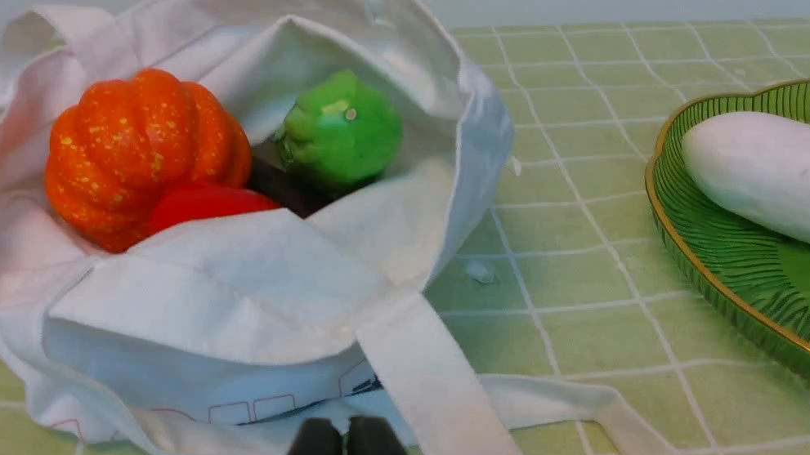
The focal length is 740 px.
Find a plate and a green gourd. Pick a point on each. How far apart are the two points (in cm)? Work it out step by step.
Plate: pixel (770, 278), depth: about 34.6 cm
Green gourd: pixel (337, 136), depth: about 28.9 cm
Gap in the image plane: about 21.0 cm
Depth gap = 34.6 - 28.9 = 5.7 cm
Total distance = sqrt(gap in the image plane^2 + depth gap^2) = sqrt(21.0^2 + 5.7^2) = 21.8 cm
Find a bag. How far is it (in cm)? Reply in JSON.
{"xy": [196, 340], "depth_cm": 23.2}
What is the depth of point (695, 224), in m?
0.368
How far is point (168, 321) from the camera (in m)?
0.232
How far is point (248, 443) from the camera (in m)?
0.273
